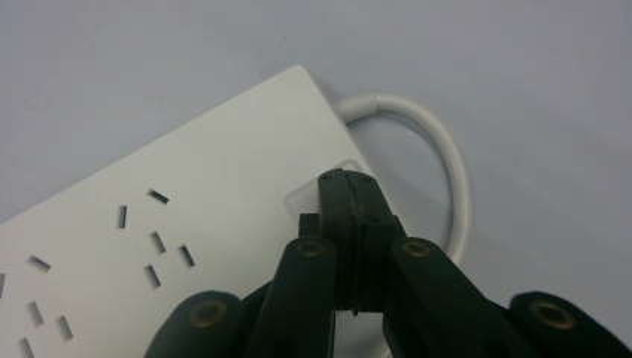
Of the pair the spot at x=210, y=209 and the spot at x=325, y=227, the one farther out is the spot at x=210, y=209.
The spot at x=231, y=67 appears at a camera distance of 0.152 metres.
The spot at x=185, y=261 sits 0.108 metres from the camera.
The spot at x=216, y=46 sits 0.154 metres from the camera.
